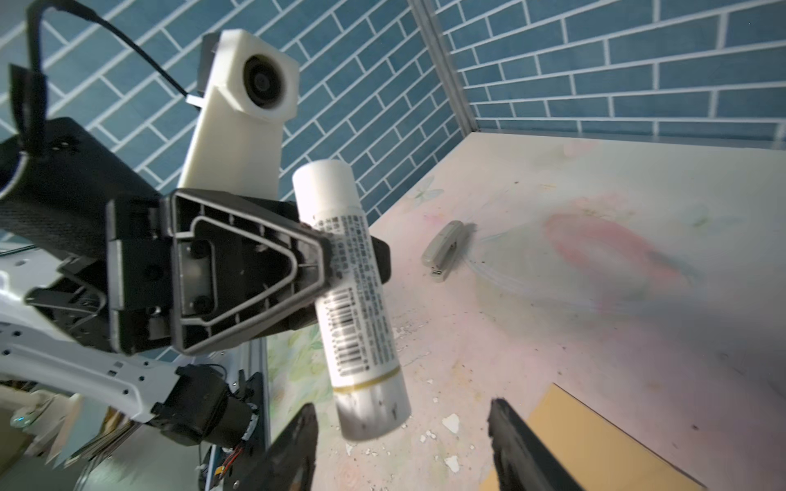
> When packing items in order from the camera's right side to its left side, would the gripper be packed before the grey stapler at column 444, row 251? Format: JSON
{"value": "no"}
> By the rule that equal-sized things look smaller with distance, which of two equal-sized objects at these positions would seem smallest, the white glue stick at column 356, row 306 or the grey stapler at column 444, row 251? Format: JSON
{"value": "the grey stapler"}
